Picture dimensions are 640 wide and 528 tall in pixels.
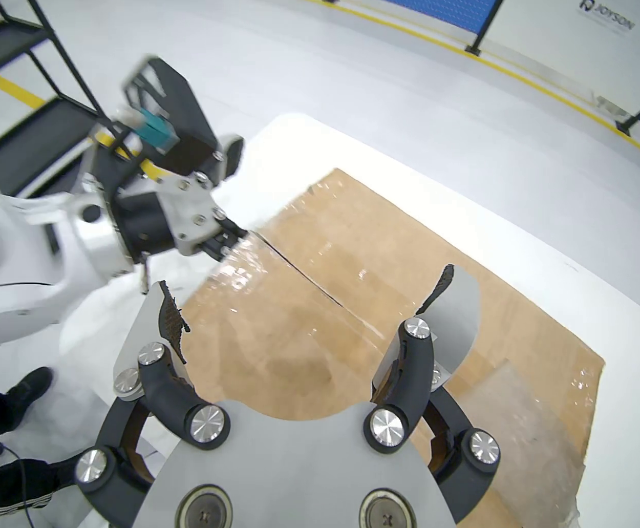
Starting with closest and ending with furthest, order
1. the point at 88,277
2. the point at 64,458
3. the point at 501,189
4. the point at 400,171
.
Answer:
the point at 88,277
the point at 400,171
the point at 64,458
the point at 501,189

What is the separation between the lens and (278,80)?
5.199 ft

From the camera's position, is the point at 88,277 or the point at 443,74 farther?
the point at 443,74

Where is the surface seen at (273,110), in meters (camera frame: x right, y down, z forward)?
(-0.311, -0.934, 1.466)

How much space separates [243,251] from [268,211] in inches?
8.43

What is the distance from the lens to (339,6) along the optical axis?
83.26 inches

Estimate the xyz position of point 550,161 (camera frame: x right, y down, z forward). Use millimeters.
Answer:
(1517, -671, 1599)

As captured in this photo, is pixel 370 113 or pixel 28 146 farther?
pixel 370 113

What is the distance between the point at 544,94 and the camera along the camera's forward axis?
75.94 inches

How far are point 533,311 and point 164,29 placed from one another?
2.733 metres

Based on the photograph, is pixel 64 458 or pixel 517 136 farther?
pixel 517 136

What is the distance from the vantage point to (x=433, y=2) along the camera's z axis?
1.934m

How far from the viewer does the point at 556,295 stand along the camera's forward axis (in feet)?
1.385

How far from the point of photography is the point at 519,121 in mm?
1729

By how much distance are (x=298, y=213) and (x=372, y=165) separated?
31.0cm

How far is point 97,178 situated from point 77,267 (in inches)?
2.67

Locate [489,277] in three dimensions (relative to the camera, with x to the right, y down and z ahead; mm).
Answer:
(150, 14, 227)

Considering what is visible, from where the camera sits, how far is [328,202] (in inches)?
9.41

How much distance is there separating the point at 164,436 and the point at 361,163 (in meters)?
0.507

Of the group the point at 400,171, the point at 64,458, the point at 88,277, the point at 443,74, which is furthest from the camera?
the point at 443,74

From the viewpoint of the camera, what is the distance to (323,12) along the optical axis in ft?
6.677

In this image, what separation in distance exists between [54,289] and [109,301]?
0.178m

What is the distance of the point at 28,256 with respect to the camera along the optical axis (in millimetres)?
148
